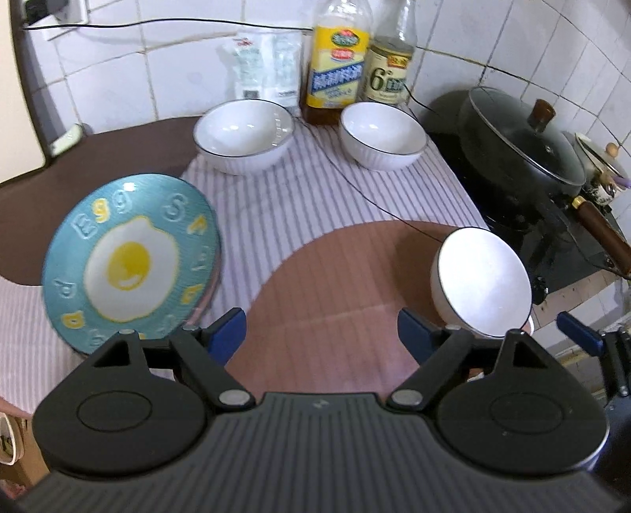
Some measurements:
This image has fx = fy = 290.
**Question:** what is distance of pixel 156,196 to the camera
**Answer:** 283 millimeters.

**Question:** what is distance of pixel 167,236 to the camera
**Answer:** 272 millimeters.

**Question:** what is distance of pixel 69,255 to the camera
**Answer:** 230 millimeters.

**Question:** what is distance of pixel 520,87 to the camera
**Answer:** 483 millimeters.

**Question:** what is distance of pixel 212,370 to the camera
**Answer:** 71 millimeters.

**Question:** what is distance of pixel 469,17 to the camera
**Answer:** 348 millimeters.

